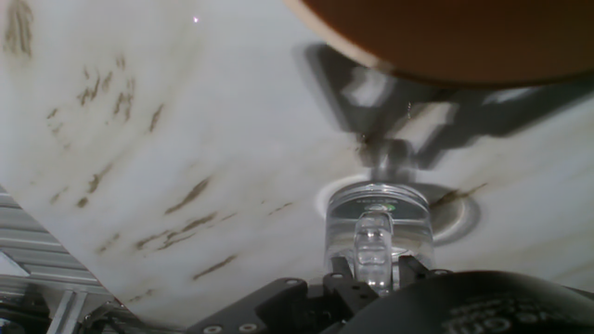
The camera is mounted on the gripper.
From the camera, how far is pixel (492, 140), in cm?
approx. 23.8cm
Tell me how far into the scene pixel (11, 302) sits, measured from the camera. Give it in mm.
approx. 597mm
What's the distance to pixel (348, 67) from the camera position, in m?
approx. 0.205m
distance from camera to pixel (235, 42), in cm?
approx. 19.8cm
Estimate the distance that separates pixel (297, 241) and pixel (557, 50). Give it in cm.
approx. 30.1cm
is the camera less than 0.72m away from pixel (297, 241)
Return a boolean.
true
